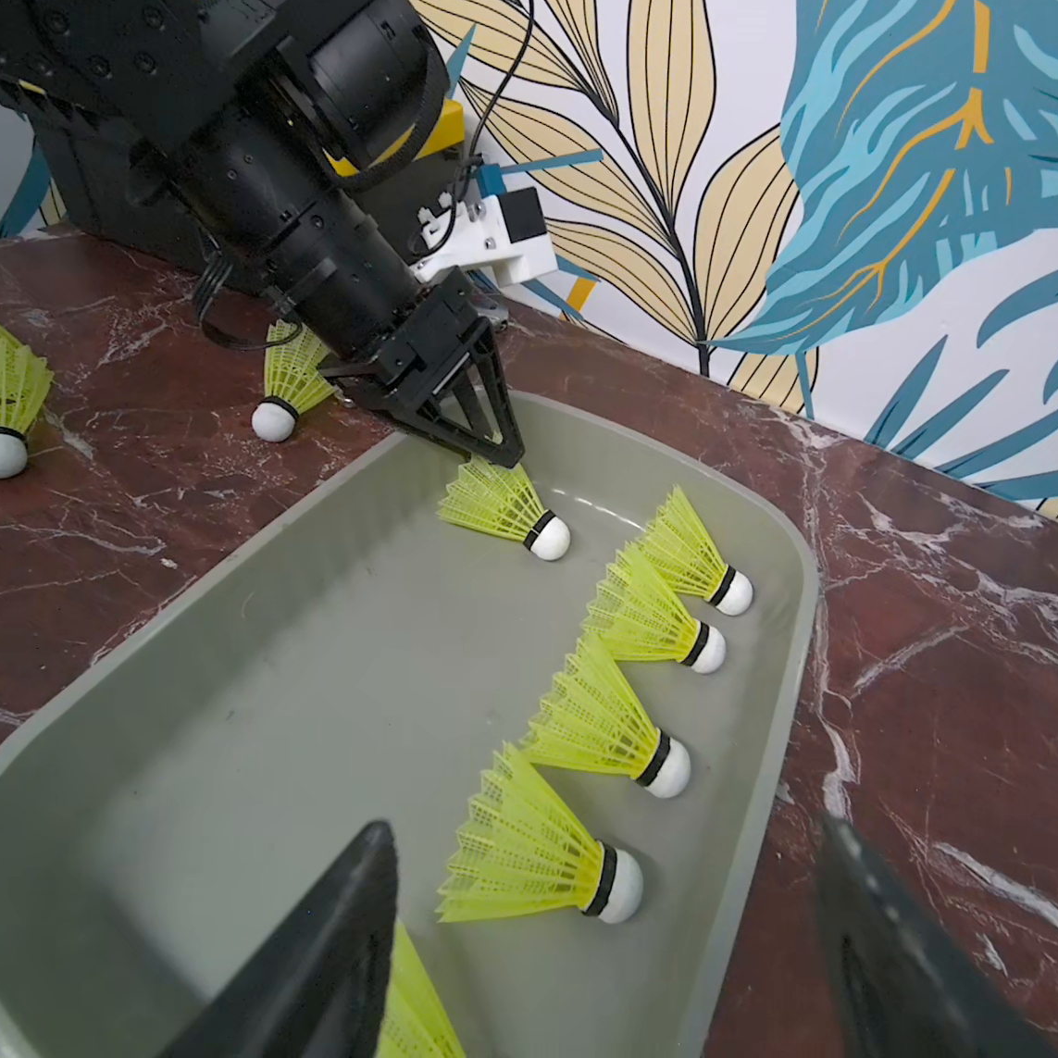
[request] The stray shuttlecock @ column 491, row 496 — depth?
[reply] About 38 cm.
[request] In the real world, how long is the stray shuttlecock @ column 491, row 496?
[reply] About 8 cm.
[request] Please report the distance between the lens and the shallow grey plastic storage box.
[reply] About 32 cm.
